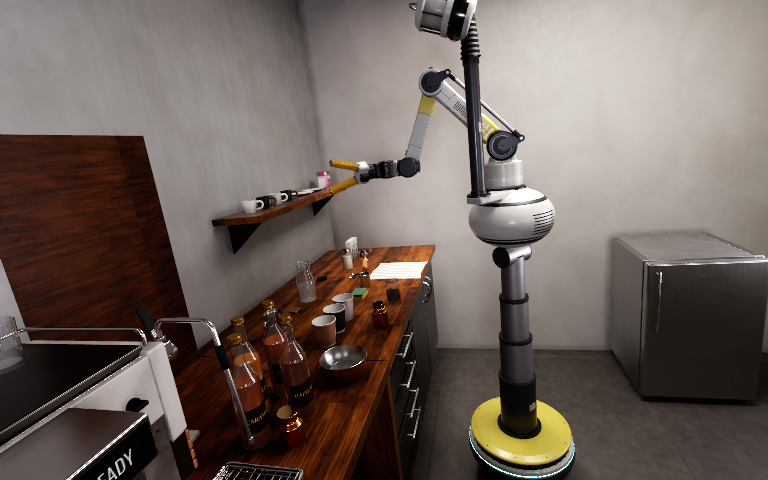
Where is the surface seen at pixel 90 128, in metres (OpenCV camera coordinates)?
(-0.909, -0.345, 1.176)

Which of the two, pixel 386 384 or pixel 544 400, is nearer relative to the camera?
pixel 386 384

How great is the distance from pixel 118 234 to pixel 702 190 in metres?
3.096

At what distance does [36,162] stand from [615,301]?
9.842 ft

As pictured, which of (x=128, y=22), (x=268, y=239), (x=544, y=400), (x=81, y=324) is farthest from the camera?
(x=544, y=400)

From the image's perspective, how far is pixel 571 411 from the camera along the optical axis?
7.252 feet

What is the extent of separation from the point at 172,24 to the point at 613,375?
3083 millimetres

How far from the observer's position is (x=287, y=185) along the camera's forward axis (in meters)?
2.360

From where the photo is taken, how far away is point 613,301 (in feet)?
8.530

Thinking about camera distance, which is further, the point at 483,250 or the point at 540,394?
the point at 483,250

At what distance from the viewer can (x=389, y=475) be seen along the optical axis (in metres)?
1.372

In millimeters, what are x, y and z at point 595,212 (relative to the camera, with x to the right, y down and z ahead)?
(1422, -185, 2551)

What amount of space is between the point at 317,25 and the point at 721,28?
2458mm

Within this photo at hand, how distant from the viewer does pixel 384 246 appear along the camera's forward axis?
296.0 centimetres

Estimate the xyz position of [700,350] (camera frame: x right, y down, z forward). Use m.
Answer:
(1.724, 0.602, 2.067)

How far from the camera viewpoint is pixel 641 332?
7.141 ft

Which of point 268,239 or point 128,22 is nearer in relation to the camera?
point 128,22

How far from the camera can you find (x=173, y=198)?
147.7cm

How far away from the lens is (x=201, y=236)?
5.291 feet

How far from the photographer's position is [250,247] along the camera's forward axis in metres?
1.947

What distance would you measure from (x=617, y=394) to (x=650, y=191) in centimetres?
129.4

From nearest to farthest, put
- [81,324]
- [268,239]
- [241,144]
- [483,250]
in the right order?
1. [81,324]
2. [241,144]
3. [268,239]
4. [483,250]

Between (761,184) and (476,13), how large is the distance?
2031mm
